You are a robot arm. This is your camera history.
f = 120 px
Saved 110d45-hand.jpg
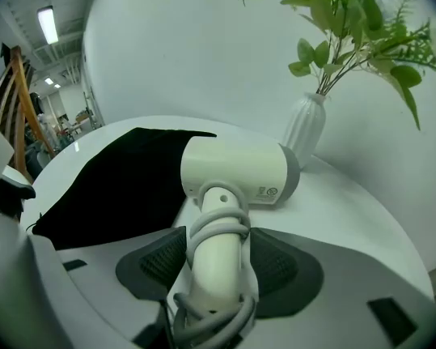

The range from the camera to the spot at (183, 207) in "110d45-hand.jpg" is 15.0 cm.
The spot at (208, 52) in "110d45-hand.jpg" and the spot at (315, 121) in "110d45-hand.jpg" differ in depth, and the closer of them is the spot at (315, 121) in "110d45-hand.jpg".
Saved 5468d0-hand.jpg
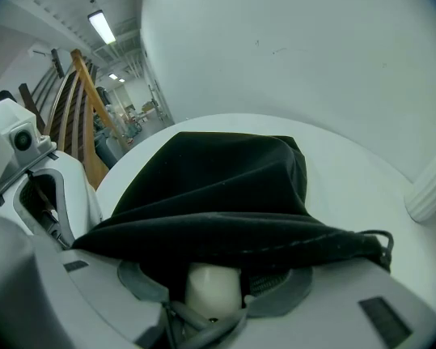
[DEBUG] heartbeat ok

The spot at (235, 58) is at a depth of 35.7 cm.
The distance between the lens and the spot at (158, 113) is 330.2 cm.
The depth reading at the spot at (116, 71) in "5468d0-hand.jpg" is 251.9 cm.
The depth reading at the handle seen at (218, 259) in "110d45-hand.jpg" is 6.7 cm.
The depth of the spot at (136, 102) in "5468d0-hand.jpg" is 341.9 cm.
